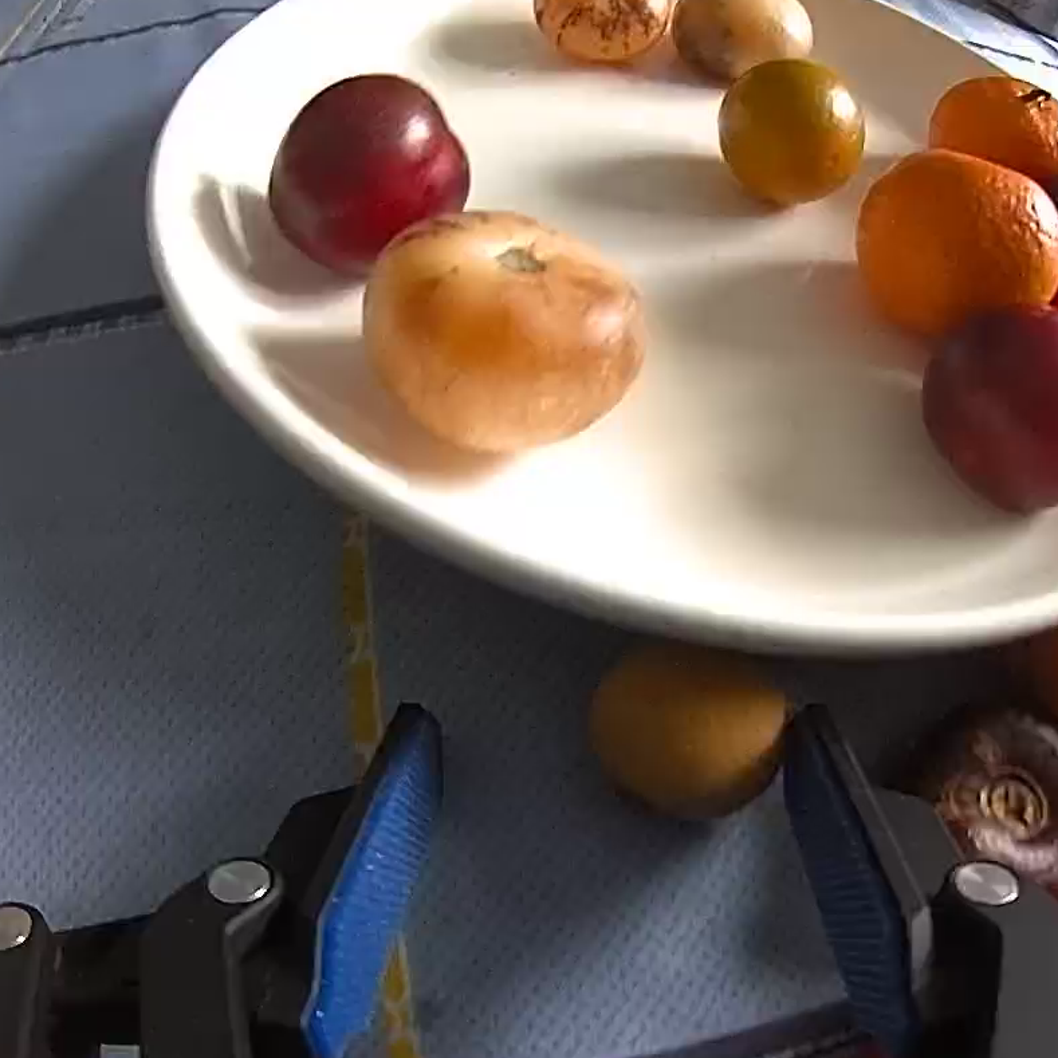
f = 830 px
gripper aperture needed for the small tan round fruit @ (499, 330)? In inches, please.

1.7 in, roughly.

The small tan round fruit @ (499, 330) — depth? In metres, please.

That's 0.116 m.

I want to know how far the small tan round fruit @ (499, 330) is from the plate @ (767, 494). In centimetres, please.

5.8 cm or so.

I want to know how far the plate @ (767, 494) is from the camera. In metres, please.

Somewhere near 0.147 m.

